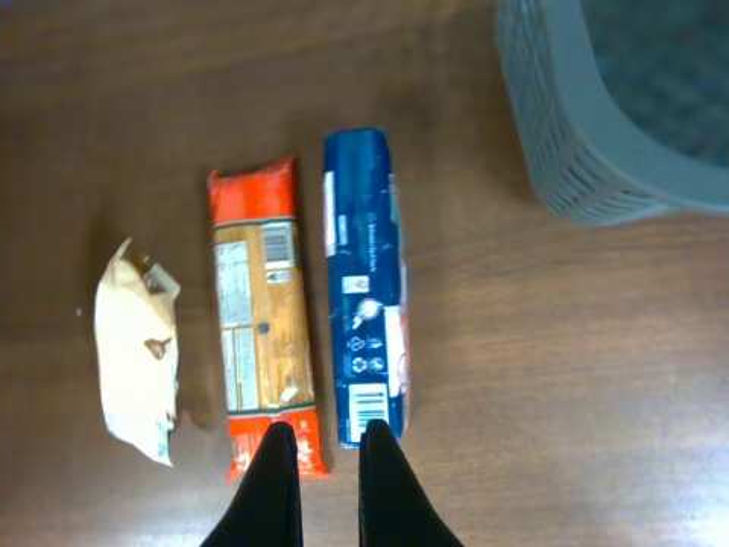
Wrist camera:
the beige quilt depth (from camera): Beige quilt not found.
deeper object, point column 25, row 216 vs point column 261, row 265: Point column 25, row 216.
point column 210, row 161 distance from lens: 529 mm.
sensor-to-crumpled white bag distance: 456 mm.
